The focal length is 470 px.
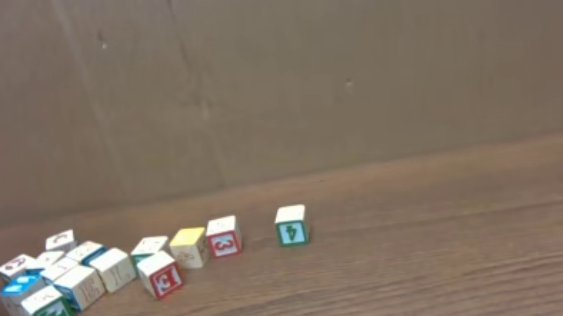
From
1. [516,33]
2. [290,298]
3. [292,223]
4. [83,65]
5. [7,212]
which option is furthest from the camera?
[7,212]

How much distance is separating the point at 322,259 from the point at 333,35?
276mm

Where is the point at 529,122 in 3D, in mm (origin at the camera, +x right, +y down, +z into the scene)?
(325, -47, 591)

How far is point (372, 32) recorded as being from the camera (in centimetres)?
56.1

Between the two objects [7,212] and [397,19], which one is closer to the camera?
[397,19]

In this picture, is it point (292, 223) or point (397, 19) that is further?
point (397, 19)

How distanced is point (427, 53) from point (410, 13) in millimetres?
53

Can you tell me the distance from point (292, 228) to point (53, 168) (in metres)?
0.391

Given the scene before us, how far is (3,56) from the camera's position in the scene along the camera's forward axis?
0.612m

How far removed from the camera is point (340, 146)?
623 millimetres

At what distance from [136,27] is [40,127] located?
0.662 feet

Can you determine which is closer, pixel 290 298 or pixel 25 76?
pixel 290 298

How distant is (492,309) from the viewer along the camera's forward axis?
33.4 centimetres

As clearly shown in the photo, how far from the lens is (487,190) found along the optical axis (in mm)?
492

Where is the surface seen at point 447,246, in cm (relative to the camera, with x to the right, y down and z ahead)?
(15.4, 8.2, 41.7)

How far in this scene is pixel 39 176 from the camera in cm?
68.0

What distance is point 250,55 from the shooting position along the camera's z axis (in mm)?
584

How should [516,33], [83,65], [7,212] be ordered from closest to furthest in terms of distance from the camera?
1. [516,33]
2. [83,65]
3. [7,212]

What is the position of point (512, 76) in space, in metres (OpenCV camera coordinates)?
(0.290, -0.102, 0.569)

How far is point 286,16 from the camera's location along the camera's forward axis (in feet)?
1.845

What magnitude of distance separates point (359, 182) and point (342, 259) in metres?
0.161

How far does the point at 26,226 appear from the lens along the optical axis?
0.690 metres

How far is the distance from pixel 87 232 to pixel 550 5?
64.4 centimetres
